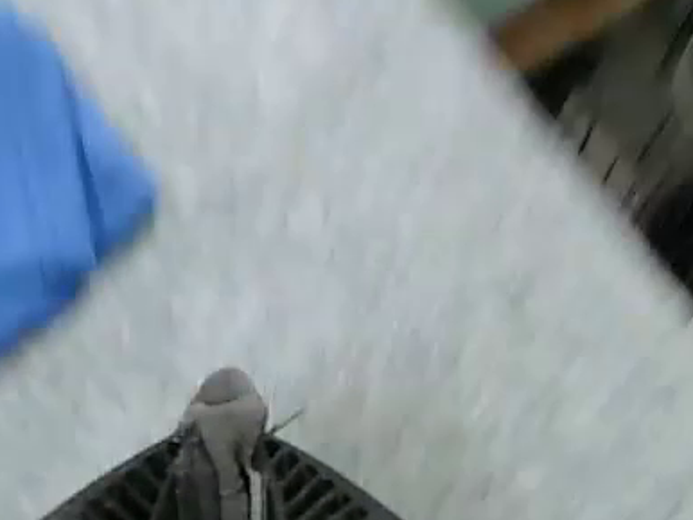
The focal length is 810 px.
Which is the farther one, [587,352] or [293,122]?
[587,352]

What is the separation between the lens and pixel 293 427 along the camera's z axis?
11.69 inches

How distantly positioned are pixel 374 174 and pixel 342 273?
0.145 ft

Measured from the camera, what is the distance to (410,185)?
0.340m

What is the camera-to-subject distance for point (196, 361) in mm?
284

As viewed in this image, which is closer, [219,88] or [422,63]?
[219,88]

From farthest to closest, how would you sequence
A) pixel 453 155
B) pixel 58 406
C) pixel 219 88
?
pixel 453 155 > pixel 219 88 > pixel 58 406

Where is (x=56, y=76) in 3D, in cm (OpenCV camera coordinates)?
(-9.8, -6.2, 27.1)

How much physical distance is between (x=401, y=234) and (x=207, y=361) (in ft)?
0.318

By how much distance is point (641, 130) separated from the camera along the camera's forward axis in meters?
1.414

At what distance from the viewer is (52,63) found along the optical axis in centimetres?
27.1

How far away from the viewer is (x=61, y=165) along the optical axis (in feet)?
0.869

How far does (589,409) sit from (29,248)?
0.793 feet

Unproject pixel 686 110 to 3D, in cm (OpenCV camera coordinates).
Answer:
(56.9, -25.1, 146.7)

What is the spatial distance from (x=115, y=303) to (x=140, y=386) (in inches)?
1.17

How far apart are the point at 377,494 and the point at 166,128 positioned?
15.7 centimetres

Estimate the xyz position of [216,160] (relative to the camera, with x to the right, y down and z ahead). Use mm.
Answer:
(-48, -37, 300)

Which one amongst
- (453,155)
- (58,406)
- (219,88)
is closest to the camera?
(58,406)

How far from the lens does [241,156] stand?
1.002ft

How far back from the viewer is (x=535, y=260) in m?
0.362

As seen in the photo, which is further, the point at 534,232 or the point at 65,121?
the point at 534,232

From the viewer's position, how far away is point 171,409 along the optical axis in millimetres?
277

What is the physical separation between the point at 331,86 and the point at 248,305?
97 millimetres
